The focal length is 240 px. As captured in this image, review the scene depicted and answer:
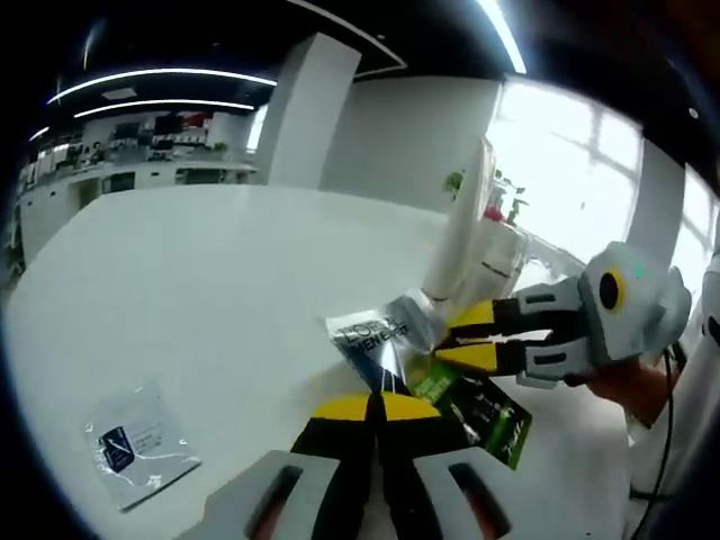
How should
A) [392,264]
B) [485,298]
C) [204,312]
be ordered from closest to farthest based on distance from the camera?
[204,312]
[485,298]
[392,264]

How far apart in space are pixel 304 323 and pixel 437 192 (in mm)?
2530

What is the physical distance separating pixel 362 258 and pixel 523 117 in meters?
2.63

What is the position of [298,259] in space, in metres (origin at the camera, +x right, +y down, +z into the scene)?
(-0.088, -0.029, 0.280)

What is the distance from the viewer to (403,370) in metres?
0.14

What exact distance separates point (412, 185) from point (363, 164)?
2.610 ft

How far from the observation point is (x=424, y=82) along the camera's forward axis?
212.2 cm

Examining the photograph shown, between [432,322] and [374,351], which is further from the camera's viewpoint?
[432,322]

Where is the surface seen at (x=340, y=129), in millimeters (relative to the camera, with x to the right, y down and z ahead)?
(-456, -2280, 3013)

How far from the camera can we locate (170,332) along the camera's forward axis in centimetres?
11.5

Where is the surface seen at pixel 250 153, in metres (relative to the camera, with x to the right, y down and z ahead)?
(-2.006, -2.156, 3.183)

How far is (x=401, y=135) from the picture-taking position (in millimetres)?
2482

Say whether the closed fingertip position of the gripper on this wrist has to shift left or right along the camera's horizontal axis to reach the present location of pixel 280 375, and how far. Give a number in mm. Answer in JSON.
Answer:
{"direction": "left", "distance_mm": 50}

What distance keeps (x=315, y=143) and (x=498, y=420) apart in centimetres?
292.9

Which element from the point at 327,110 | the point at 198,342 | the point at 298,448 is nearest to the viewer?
the point at 298,448

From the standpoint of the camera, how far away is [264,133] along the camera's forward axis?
7.222 feet

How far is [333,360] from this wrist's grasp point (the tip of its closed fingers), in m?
0.03

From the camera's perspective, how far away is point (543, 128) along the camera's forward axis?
1.53 m

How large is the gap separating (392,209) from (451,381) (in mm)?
948

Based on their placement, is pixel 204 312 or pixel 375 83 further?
pixel 375 83

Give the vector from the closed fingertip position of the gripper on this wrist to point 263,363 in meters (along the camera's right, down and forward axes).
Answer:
(-0.062, -0.002, 0.004)

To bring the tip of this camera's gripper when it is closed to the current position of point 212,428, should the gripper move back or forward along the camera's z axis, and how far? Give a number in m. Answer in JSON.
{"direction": "back", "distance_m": 0.045}

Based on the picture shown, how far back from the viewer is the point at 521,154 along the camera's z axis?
1.77 m

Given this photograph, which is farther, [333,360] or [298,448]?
[333,360]

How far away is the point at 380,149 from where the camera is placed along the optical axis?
268.7 centimetres

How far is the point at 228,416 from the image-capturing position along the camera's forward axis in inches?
3.50

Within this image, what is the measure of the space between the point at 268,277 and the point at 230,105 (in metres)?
4.94
